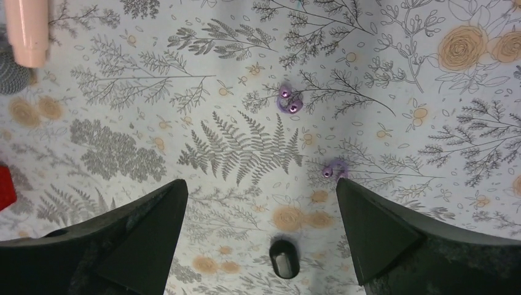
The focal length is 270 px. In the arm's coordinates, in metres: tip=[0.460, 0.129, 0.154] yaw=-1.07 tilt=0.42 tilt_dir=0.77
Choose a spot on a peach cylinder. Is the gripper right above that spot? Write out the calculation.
Peach cylinder: pixel (24, 37)
Where the gripper would land: (279, 103)
Offset right in the picture: about -0.251 m
Offset up in the picture: about 0.068 m
Picture right, in the arm's axes = (cos(yaw), sin(yaw)) = (cos(-1.07), sin(-1.07)) = (0.480, -0.877)
Picture up, in the arm's axes = (-sin(yaw), cos(yaw)) = (0.877, 0.480)
Move = offset right * picture right + offset up * picture up = -0.251 * (0.480, -0.877) + 0.068 * (0.877, 0.480) = (-0.061, 0.253) m
Target = tip + move = (0.460, 0.129) + (-0.061, 0.253) = (0.399, 0.382) m
Distance to move = sqrt((-0.061)^2 + 0.253^2) = 0.260 m
Lined up (within 0.02 m)? 0.260 >= 0.02, so no
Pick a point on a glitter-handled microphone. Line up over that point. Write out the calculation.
Glitter-handled microphone: pixel (15, 74)
Where the gripper would land: (279, 103)
Offset right in the picture: about -0.278 m
Offset up in the picture: about 0.032 m
Picture right, in the arm's axes = (cos(yaw), sin(yaw)) = (cos(-1.07), sin(-1.07)) = (0.480, -0.877)
Picture up, in the arm's axes = (-sin(yaw), cos(yaw)) = (0.877, 0.480)
Move = offset right * picture right + offset up * picture up = -0.278 * (0.480, -0.877) + 0.032 * (0.877, 0.480) = (-0.105, 0.259) m
Target = tip + move = (0.460, 0.129) + (-0.105, 0.259) = (0.355, 0.388) m
Distance to move = sqrt((-0.105)^2 + 0.259^2) = 0.279 m
Lined up before the move (within 0.02 m)? 0.279 >= 0.02, so no
